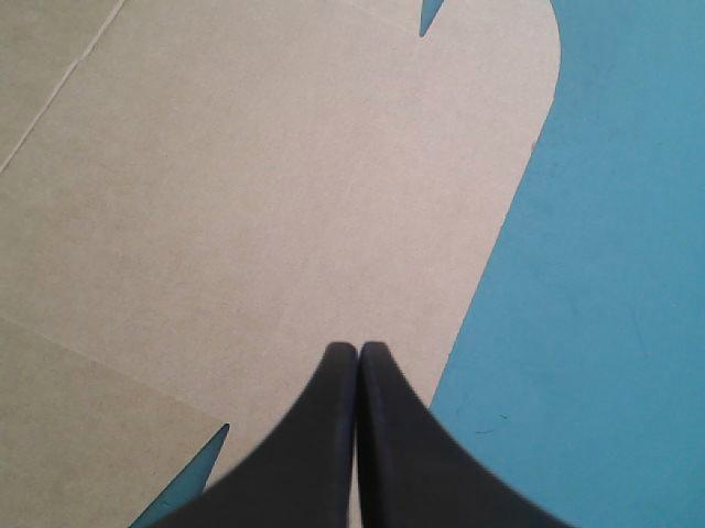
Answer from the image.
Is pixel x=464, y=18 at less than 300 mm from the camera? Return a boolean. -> False
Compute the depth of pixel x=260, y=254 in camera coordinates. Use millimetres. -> Approx. 327 mm.
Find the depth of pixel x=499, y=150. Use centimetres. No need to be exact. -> Approx. 36 cm.
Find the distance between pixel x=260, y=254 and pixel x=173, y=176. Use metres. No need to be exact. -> Approx. 0.07 m.
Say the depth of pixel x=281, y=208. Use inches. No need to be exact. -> Approx. 13 in.
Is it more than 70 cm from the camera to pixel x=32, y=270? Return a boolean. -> False
